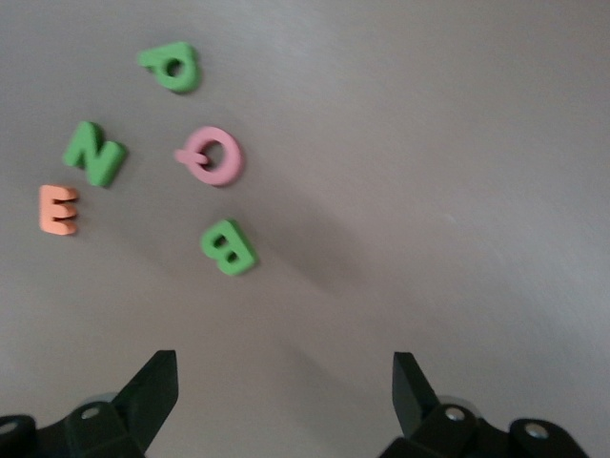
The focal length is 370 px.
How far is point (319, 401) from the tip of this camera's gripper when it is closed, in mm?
92

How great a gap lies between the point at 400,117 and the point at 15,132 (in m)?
0.25

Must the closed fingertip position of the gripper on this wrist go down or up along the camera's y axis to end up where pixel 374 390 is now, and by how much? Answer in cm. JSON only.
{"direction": "down", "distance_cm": 3.8}

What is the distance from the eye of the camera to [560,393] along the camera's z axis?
214 millimetres

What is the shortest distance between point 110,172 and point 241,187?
0.09 meters

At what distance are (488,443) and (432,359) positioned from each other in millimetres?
128

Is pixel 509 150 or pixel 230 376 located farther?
pixel 230 376

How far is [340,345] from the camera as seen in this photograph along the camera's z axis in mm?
231

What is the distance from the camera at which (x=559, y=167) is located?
0.629 feet

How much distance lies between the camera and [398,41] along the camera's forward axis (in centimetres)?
19.3

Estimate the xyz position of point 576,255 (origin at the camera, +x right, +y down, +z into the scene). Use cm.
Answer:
(14.5, 1.2, 19.8)

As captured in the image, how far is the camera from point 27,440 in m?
0.10

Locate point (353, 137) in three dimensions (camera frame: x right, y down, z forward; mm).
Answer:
(25, -53, 206)

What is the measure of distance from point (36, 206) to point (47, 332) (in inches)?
3.67

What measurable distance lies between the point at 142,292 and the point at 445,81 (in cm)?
22.6

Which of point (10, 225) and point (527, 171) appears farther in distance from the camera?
point (10, 225)

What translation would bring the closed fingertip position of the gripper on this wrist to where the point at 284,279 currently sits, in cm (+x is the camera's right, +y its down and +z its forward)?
(-0.4, -3.4, 6.5)

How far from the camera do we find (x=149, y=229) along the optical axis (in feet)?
0.78

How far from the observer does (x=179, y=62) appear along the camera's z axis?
21.4 centimetres

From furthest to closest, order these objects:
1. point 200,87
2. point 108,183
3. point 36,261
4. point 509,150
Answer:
1. point 36,261
2. point 108,183
3. point 200,87
4. point 509,150

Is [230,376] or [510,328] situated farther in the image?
[230,376]

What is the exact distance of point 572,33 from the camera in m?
0.18

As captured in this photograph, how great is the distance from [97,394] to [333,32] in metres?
0.29

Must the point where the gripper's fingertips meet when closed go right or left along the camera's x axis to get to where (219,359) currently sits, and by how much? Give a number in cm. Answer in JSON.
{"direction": "left", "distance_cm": 4.9}

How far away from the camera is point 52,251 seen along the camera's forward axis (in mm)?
255

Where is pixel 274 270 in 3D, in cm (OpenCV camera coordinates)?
(-2.0, 2.3, 22.9)

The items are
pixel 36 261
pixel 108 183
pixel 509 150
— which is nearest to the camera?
pixel 509 150
